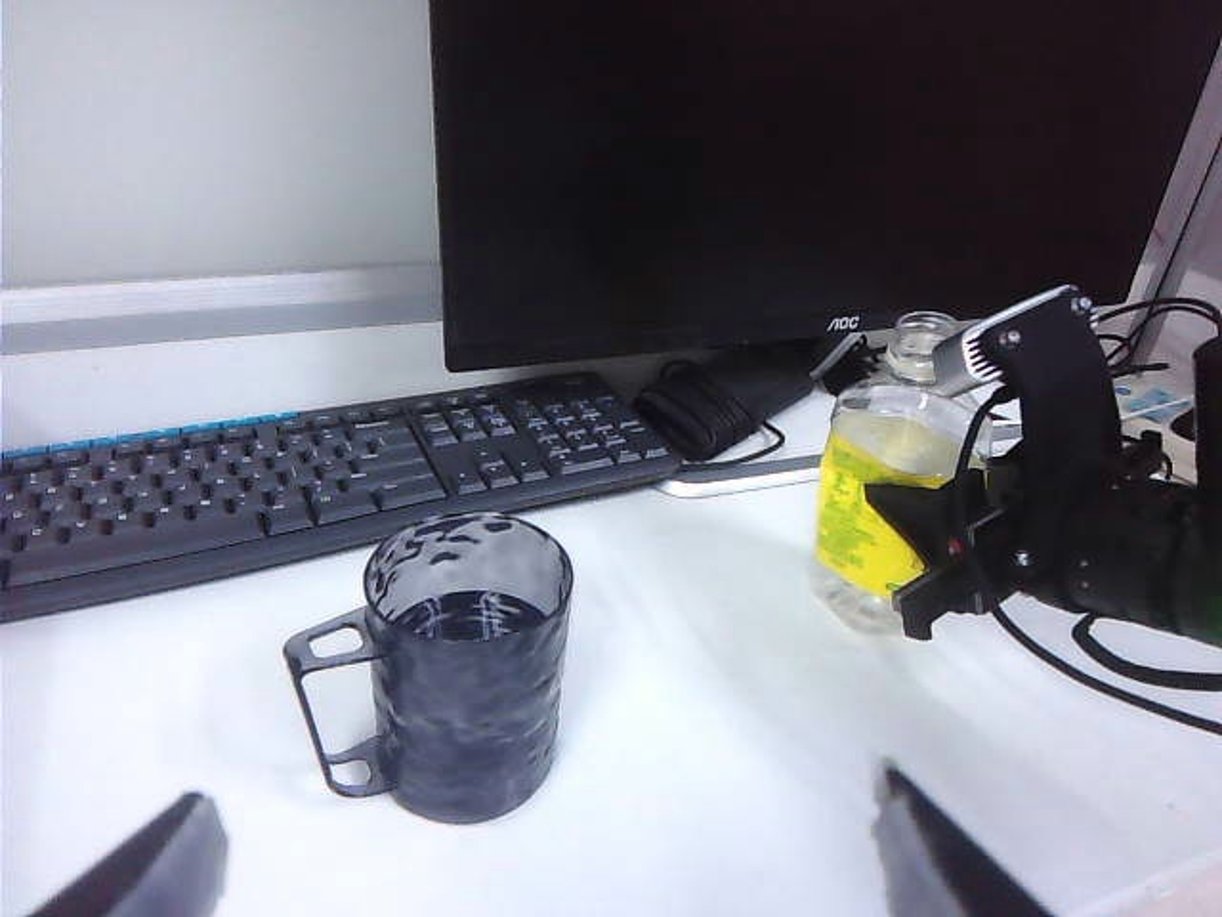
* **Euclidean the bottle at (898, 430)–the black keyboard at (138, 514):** 38 cm.
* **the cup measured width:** 10 cm.
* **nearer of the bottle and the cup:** The cup.
